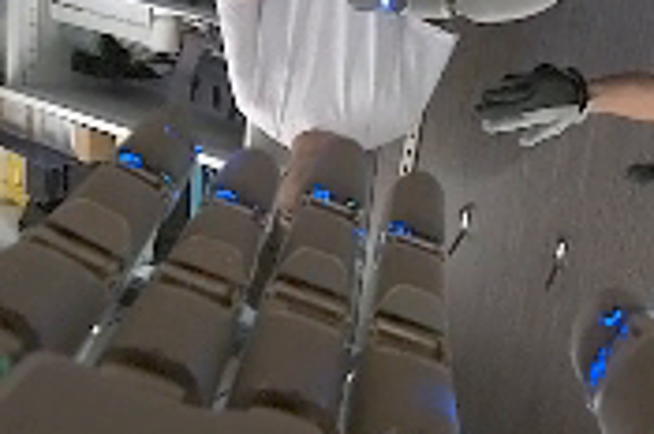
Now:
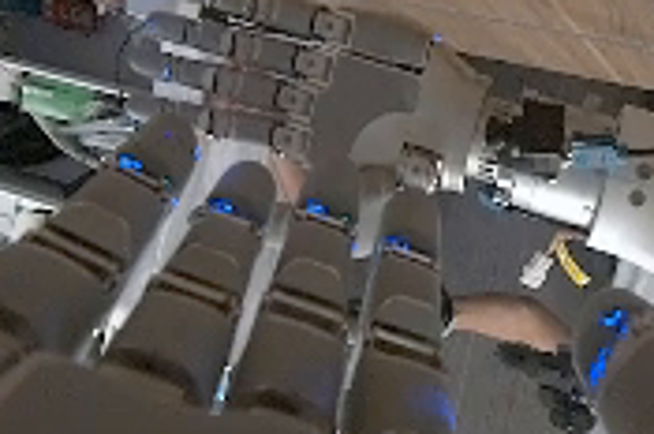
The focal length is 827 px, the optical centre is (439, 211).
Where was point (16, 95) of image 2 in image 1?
out of view
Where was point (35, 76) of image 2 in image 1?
out of view
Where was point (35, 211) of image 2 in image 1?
[168, 16]
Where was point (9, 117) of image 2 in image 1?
out of view
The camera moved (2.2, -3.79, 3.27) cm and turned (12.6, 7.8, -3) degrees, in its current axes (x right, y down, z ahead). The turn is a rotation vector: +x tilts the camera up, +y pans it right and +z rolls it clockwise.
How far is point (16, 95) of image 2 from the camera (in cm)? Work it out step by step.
Match in image 1: out of view, so can't triangulate
Estimated depth ≈ 208.9 cm
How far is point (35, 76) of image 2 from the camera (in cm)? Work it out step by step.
Match in image 1: out of view, so can't triangulate
Estimated depth ≈ 205.0 cm
